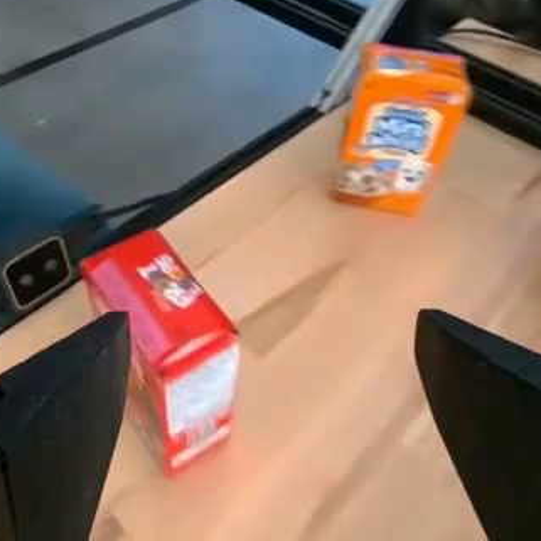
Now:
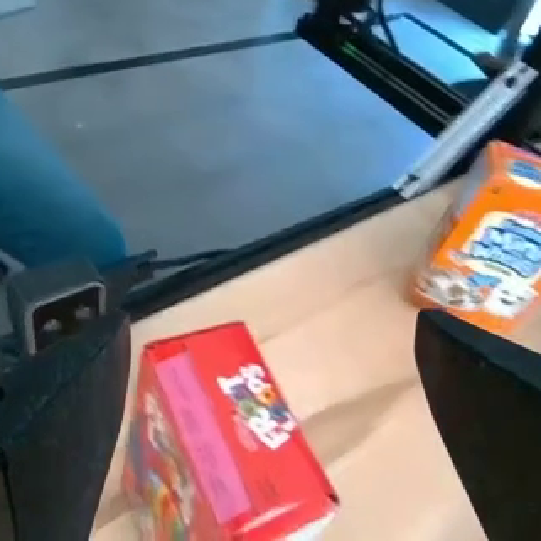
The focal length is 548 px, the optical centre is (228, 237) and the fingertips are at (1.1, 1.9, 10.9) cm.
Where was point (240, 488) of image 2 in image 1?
[162, 336]
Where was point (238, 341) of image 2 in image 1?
[151, 241]
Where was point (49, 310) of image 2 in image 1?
[20, 266]
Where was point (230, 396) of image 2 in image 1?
[147, 279]
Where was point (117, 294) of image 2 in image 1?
[77, 245]
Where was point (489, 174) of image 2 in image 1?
[363, 73]
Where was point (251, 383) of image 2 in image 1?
[164, 268]
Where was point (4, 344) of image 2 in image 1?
out of view
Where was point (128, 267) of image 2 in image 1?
[81, 219]
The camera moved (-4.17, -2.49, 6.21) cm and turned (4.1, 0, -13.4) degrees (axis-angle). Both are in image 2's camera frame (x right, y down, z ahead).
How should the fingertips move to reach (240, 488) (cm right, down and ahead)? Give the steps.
In image 1: (162, 336)
Lens distortion: small
Without the rotation = (162, 336) rotated by (-4.1, 0, 13.4) degrees = (135, 358)
Shift in y = 358 - 488 = -130 px
Pixels from centre = 358 - 237 = 121 px
Depth = (focal length × move down - pixels from centre × move ahead) / shift = (548 × (-2.49) - 121 × 6.21) / (-130) = (-1364.52 - 751.41) / (-130) = -2115.93 / (-130) = 16.3 cm
Right of the camera = (x - centre x) × depth / focal length = (240 - 228) × 16.3 / 548 = 0.4 cm
Down from the camera = (y - centre y) × depth / focal length = (488 - 237) × 16.3 / 548 = 7.5 cm
Offset = (right, down, depth) - fingertips = (0.4, 7.5, 16.3) - (1.1, 1.9, 10.9) = (-0.7, 5.6, 5.4) cm
Is that point where the fingertips would close? no
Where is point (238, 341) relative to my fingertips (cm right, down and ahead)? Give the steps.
In image 1: (151, 241)
Lens distortion: small
Without the rotation = (151, 241) rotated by (-4.1, 0, 13.4) degrees = (147, 262)
Shift in x = 147 - 238 = -91 px
Pixels from centre = 147 - 228 = -81 px
Depth = (focal length × move right - pixels from centre × move ahead) / shift = (548 × (-4.17) - (-81) × 6.21) / (-91) = (-2285.16 - (-503.01)) / (-91) = -1782.15 / (-91) = 19.6 cm
Right of the camera = (x - centre x) × depth / focal length = (238 - 228) × 19.6 / 548 = 0.4 cm
Down from the camera = (y - centre y) × depth / focal length = (341 - 237) × 19.6 / 548 = 3.7 cm
Offset = (right, down, depth) - fingertips = (0.4, 3.7, 19.6) - (1.1, 1.9, 10.9) = (-0.7, 1.8, 8.7) cm
Is that point where the fingertips would close? no
